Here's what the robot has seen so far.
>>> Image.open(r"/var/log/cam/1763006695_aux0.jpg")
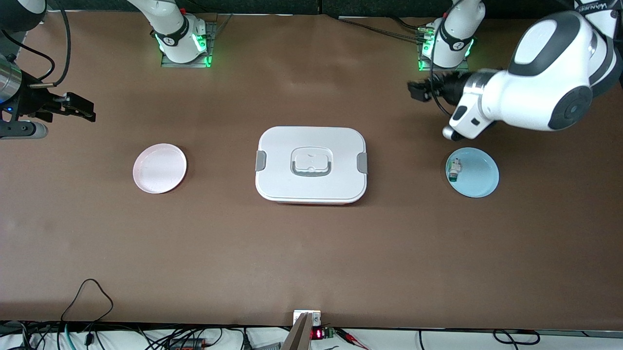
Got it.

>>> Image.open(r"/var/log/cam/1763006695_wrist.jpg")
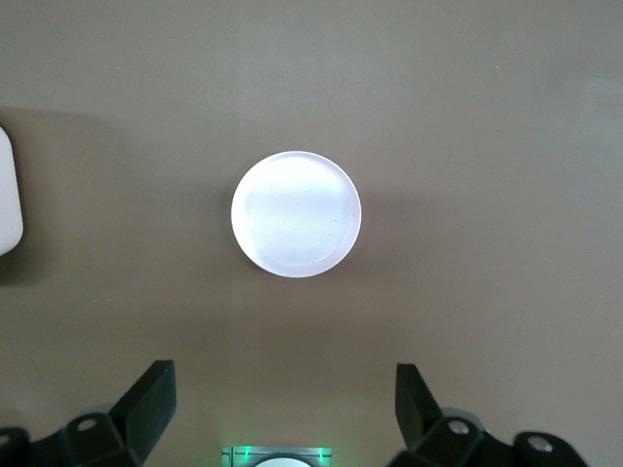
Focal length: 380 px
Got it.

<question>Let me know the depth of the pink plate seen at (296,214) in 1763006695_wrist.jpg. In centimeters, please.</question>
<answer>55.2</answer>
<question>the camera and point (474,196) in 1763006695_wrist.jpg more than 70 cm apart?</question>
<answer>No.</answer>
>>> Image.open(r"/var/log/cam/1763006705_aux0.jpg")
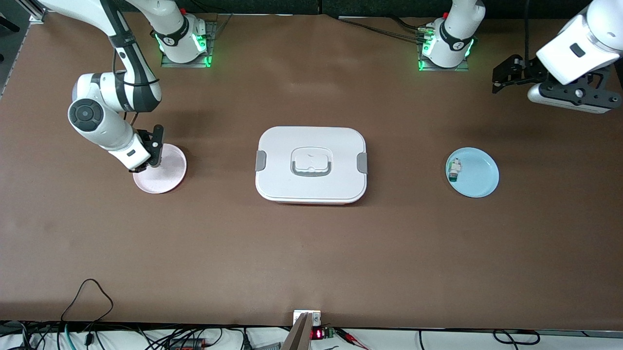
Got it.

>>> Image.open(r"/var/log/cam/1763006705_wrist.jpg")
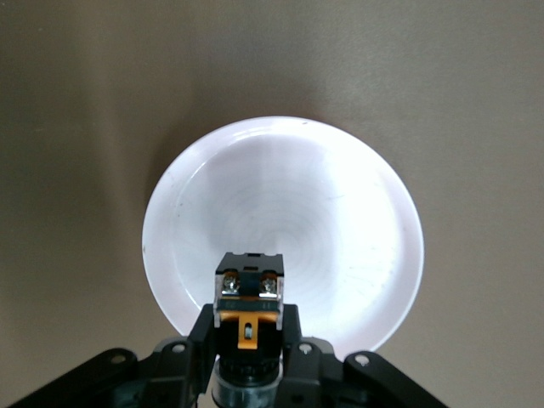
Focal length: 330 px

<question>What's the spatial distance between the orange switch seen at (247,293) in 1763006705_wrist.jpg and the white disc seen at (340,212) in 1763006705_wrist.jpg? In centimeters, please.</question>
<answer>10.5</answer>
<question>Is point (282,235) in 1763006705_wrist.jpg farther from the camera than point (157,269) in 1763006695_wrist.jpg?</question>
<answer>No.</answer>
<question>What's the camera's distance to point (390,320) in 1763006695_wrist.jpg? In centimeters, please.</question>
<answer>60.7</answer>
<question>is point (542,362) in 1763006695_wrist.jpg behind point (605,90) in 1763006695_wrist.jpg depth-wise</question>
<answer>Yes.</answer>
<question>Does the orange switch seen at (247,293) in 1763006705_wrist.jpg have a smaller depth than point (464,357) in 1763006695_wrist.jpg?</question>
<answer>Yes.</answer>
